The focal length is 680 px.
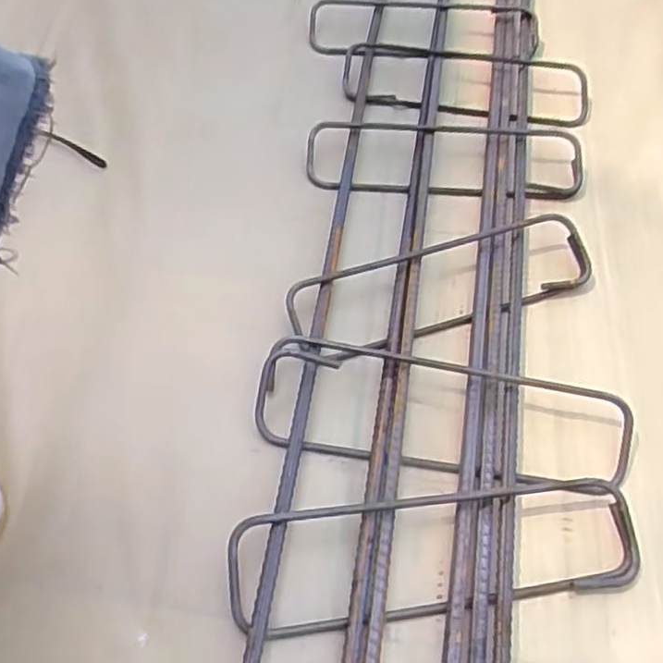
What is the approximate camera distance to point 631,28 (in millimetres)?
1124

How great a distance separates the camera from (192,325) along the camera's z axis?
62.1 centimetres

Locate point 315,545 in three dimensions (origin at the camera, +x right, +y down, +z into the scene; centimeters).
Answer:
(-1.2, 16.3, 51.7)

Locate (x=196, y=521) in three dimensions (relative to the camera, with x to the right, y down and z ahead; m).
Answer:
(-0.103, 0.145, 0.515)

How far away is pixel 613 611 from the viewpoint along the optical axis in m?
0.51

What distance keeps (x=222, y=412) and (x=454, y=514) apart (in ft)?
0.68

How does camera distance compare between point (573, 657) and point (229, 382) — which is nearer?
point (573, 657)

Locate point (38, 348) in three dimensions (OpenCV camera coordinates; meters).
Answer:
(-0.264, 0.015, 0.607)

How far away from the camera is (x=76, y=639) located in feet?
1.50

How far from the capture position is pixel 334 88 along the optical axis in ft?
2.91

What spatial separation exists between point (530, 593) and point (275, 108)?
2.116 feet

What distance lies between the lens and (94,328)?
61.7 centimetres

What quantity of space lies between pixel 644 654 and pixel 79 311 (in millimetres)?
538

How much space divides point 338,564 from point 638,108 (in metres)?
0.73

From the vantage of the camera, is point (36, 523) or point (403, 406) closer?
point (36, 523)

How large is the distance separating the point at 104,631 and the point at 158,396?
196mm

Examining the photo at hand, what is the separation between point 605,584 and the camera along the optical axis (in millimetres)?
515

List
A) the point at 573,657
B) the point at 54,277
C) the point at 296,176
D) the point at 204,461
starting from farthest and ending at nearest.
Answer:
1. the point at 296,176
2. the point at 54,277
3. the point at 204,461
4. the point at 573,657

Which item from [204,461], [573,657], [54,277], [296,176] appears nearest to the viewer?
[573,657]

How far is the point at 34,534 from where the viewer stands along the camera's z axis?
0.50 m

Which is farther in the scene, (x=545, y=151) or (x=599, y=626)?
(x=545, y=151)

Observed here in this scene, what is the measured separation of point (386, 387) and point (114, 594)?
26.7 cm

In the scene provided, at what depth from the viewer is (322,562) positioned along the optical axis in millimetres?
510
